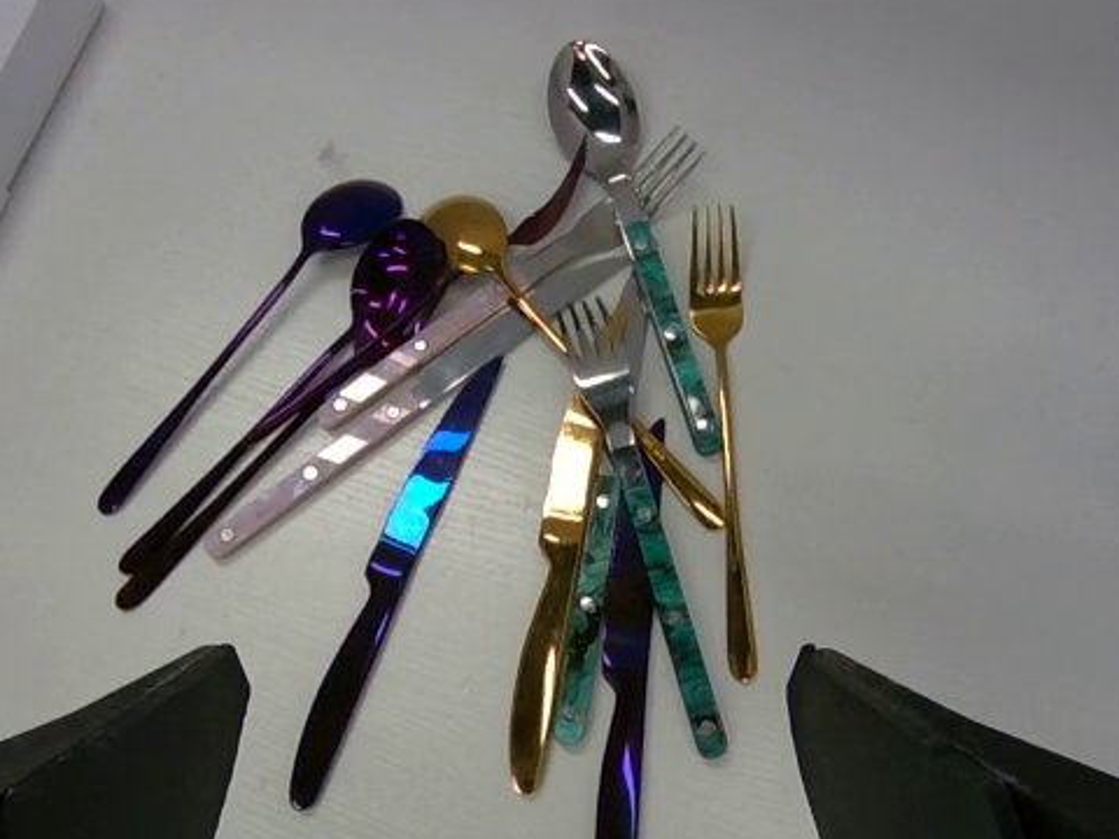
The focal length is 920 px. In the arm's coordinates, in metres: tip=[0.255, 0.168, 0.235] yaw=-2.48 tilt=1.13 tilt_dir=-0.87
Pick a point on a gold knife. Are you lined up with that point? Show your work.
Gold knife: at (576, 450)
Spot straight below the gripper: (567, 746)
Offset right in the image ≈ 0.006 m
Offset up in the image ≈ 0.127 m
Image right, in the arm's axes = (cos(yaw), sin(yaw)) = (cos(-2.48), sin(-2.48)) = (-0.789, -0.614)
Image up, in the arm's axes = (-sin(yaw), cos(yaw)) = (0.614, -0.789)
Move = offset right × image right + offset up × image up = 0.006 × (-0.789, -0.614) + 0.127 × (0.614, -0.789) = (0.073, -0.104) m
Target = tip + move = (0.255, 0.168) + (0.073, -0.104) = (0.328, 0.064) m
Length of the move = √(0.073² + (-0.104)²) = 0.127 m
Lined up (within 0.02 m)? 0.127 ≥ 0.02, so no
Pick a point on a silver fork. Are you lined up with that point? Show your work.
Silver fork: at (602, 355)
Spot straight below the gripper: (567, 746)
Offset right in the image ≈ 0.018 m
Offset up in the image ≈ 0.168 m
Image right, in the arm's axes = (cos(yaw), sin(yaw)) = (cos(-2.48), sin(-2.48)) = (-0.789, -0.614)
Image up, in the arm's axes = (-sin(yaw), cos(yaw)) = (0.614, -0.789)
Move = offset right × image right + offset up × image up = 0.018 × (-0.789, -0.614) + 0.168 × (0.614, -0.789) = (0.089, -0.144) m
Target = tip + move = (0.255, 0.168) + (0.089, -0.144) = (0.344, 0.024) m
Length of the move = √(0.089² + (-0.144)²) = 0.169 m
Lined up (within 0.02 m)? 0.169 ≥ 0.02, so no
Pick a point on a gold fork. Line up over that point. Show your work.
Gold fork: at (716, 311)
Spot straight below the gripper: (567, 746)
Offset right in the image ≈ 0.071 m
Offset up in the image ≈ 0.193 m
Image right, in the arm's axes = (cos(yaw), sin(yaw)) = (cos(-2.48), sin(-2.48)) = (-0.789, -0.614)
Image up, in the arm's axes = (-sin(yaw), cos(yaw)) = (0.614, -0.789)
Move = offset right × image right + offset up × image up = 0.071 × (-0.789, -0.614) + 0.193 × (0.614, -0.789) = (0.062, -0.196) m
Target = tip + move = (0.255, 0.168) + (0.062, -0.196) = (0.317, -0.028) m
Length of the move = √(0.062² + (-0.196)²) = 0.206 m
Lined up to begin with (within 0.02 m)? 0.206 ≥ 0.02, so no
